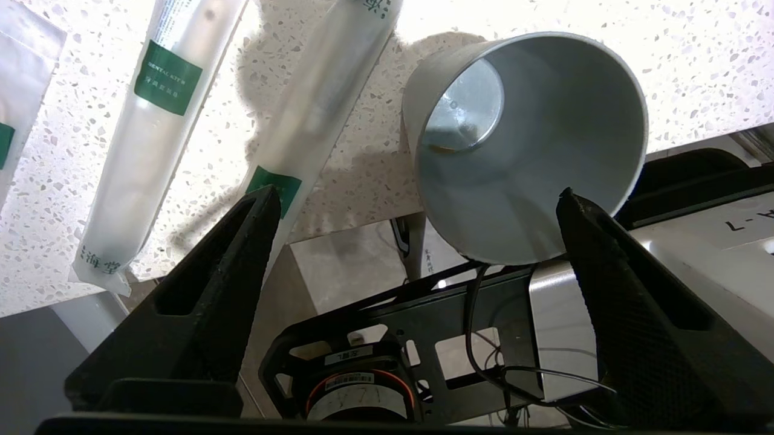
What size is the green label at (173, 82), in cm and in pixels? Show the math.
Physical span: about 2.8 cm
Opposite edges: (141, 66), (193, 92)
Apparent span = sqrt((193 - 141)^2 + (92 - 66)^2) = 58 px
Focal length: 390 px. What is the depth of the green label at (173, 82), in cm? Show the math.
Depth = focal length * physical span / apparent span = 390 * 2.8 / 58 = 18.8 cm
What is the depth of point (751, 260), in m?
0.261
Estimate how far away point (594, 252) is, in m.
0.108
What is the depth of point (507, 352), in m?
0.340
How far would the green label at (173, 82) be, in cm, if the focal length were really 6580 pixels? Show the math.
Depth = focal length * physical span / apparent span = 6580 * 2.8 / 58 = 317.7 cm
